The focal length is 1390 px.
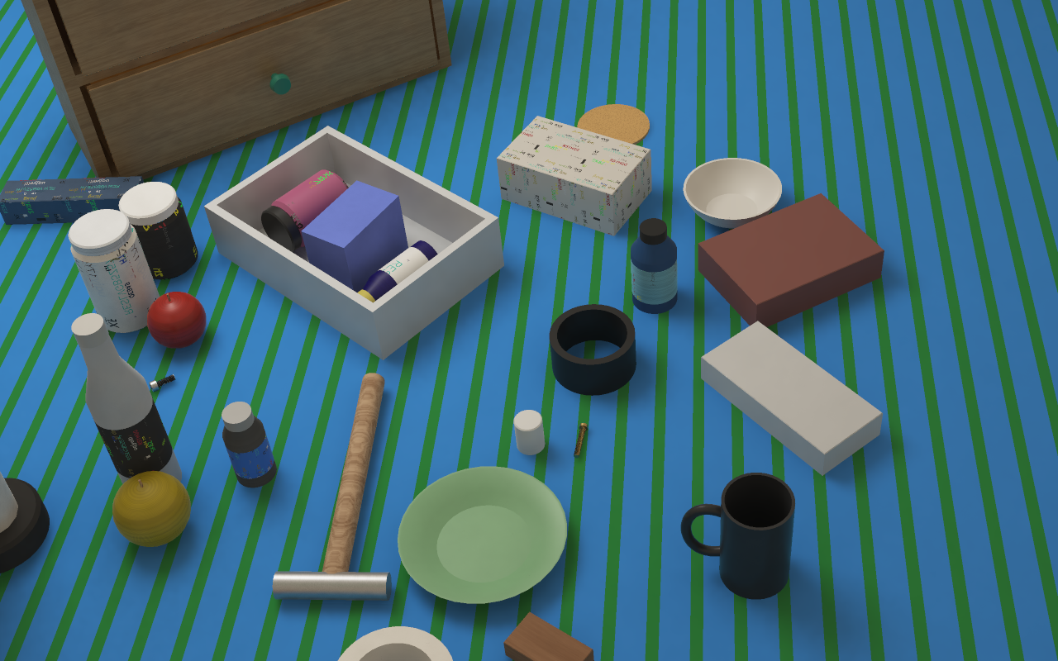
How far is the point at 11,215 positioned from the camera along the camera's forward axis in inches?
70.10

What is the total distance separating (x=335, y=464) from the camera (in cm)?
145.8

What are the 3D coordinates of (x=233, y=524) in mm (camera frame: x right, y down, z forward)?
(-301, 197, 1412)

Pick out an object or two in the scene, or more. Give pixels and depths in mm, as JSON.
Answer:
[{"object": "box", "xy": [789, 261], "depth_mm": 1561}, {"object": "coaster", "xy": [617, 122], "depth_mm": 1838}]

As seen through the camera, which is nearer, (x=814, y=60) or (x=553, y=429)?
(x=553, y=429)

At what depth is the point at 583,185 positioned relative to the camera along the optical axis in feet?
5.420

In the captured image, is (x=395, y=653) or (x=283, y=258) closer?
(x=395, y=653)

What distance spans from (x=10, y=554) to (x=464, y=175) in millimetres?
731

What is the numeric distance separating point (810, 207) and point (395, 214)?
1.601 feet

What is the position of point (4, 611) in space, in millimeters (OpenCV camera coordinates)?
(-513, 275, 1357)

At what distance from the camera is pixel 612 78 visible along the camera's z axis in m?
1.918

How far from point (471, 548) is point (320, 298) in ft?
1.254

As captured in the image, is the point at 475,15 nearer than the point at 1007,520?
No

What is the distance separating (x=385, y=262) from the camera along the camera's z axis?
5.447ft

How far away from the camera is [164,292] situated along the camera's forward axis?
1.675 meters

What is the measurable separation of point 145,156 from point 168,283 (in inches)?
8.53

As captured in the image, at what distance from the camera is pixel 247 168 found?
1838 millimetres

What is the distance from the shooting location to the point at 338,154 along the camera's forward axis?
1.765 meters
